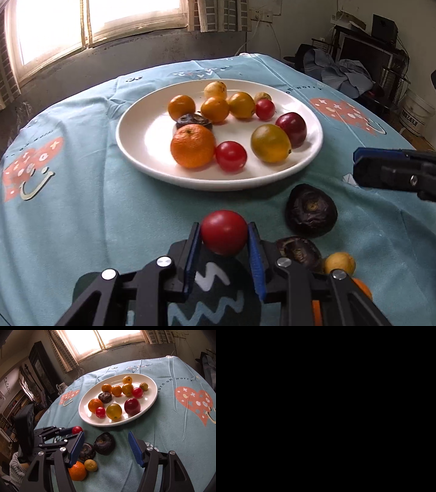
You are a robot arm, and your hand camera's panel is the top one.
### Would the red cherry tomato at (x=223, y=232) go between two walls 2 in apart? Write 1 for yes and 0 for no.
1

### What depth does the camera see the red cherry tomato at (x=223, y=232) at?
10.6 cm

